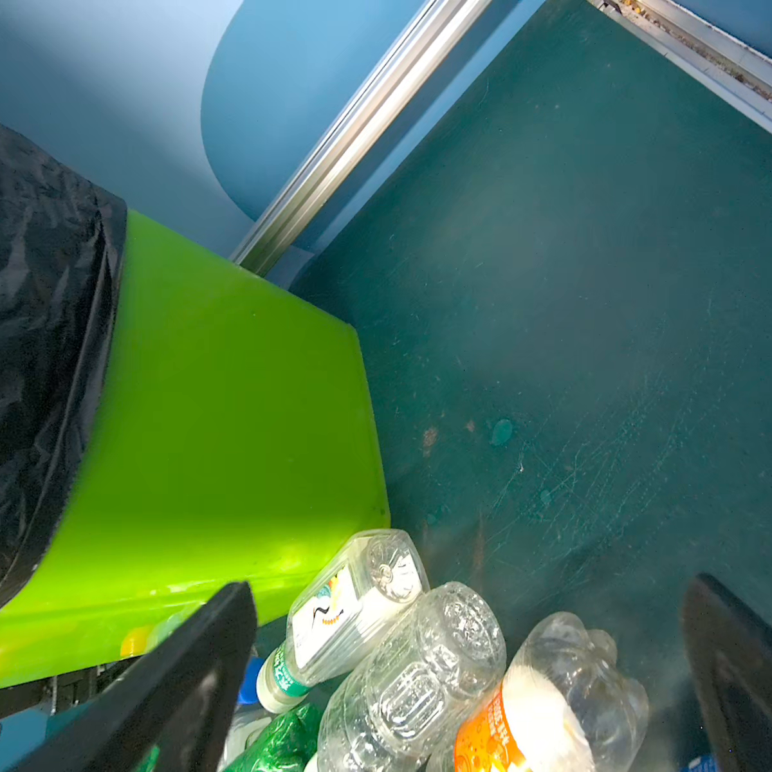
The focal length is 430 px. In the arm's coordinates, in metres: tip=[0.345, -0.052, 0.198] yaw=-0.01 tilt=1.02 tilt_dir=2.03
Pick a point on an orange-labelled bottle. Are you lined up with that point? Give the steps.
Orange-labelled bottle: pixel (535, 722)
Where the gripper would land if lowered vertically: (655, 568)
Offset right in the image ≈ -0.049 m
Offset up in the image ≈ -0.058 m
Image right, in the arm's axes = (cos(yaw), sin(yaw)) = (cos(-0.01), sin(-0.01)) = (1.000, -0.010)
Image up, in the arm's axes = (-sin(yaw), cos(yaw)) = (0.010, 1.000)
Move = offset right × image right + offset up × image up = -0.049 × (1.000, -0.010) + (-0.058) × (0.010, 1.000) = (-0.050, -0.058) m
New position = tip + move = (0.345, -0.052) + (-0.050, -0.058) = (0.295, -0.110) m
Distance to move = √((-0.050)² + (-0.058)²) = 0.077 m
Lined up (within 0.02 m)? 0.077 ≥ 0.02, so no
